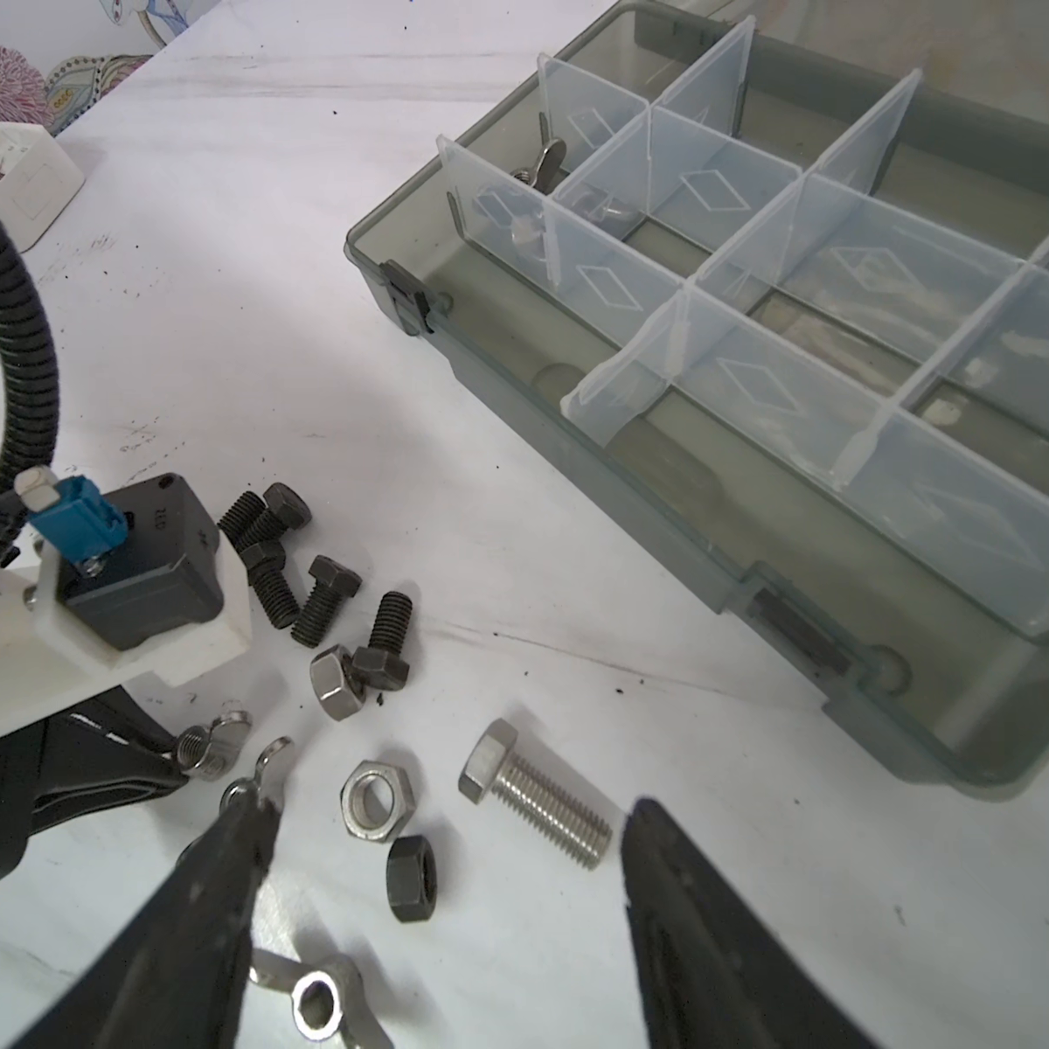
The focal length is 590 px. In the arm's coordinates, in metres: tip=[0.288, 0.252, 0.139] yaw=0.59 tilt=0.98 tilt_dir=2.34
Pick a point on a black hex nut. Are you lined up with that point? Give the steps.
Black hex nut: pixel (409, 871)
Spot straight below the gripper: (525, 829)
Error right in the picture ≈ -0.036 m
Error up in the picture ≈ -0.011 m
Picture right, in the arm's axes = (cos(yaw), sin(yaw)) = (cos(0.59), sin(0.59)) = (0.831, 0.556)
Picture up, in the arm's axes = (-sin(yaw), cos(yaw)) = (-0.556, 0.831)
Move = error right · picture right + error up · picture up = -0.036 · (0.831, 0.556) + (-0.011) · (-0.556, 0.831) = (-0.024, -0.029) m
Goal = tip + move = (0.288, 0.252) + (-0.024, -0.029) = (0.264, 0.223) m
Distance to move = √((-0.024)² + (-0.029)²) = 0.038 m
Lined up (within 0.02 m)? 0.038 ≥ 0.02, so no
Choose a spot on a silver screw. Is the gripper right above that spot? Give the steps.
Silver screw: pixel (496, 774)
Spot straight below the gripper: (525, 829)
Error right in the picture ≈ -0.005 m
Error up in the picture ≈ 0.016 m
Picture right, in the arm's axes = (cos(yaw), sin(yaw)) = (cos(0.59), sin(0.59)) = (0.831, 0.556)
Picture up, in the arm's axes = (-sin(yaw), cos(yaw)) = (-0.556, 0.831)
Move = error right · picture right + error up · picture up = -0.005 · (0.831, 0.556) + 0.016 · (-0.556, 0.831) = (-0.013, 0.011) m
Goal = tip + move = (0.288, 0.252) + (-0.013, 0.011) = (0.275, 0.263) m
Distance to move = √((-0.013)² + 0.011²) = 0.017 m
Lined up (within 0.02 m)? 0.017 < 0.02, so yes
